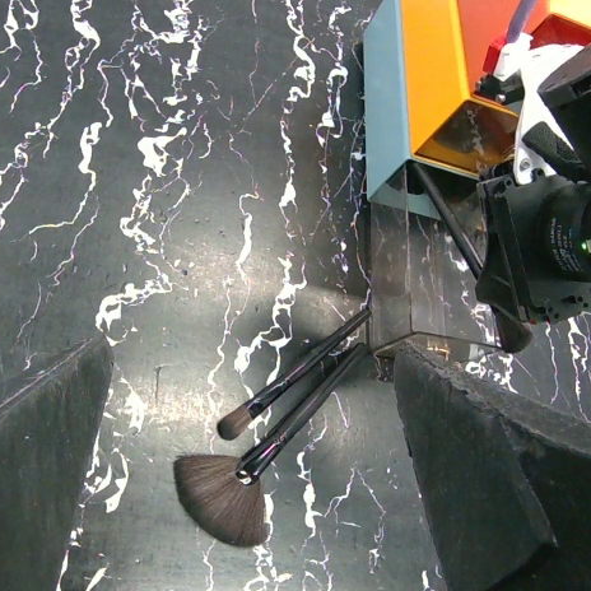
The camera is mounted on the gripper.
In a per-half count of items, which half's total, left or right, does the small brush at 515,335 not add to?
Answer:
Left
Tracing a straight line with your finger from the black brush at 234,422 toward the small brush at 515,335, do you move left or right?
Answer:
Right
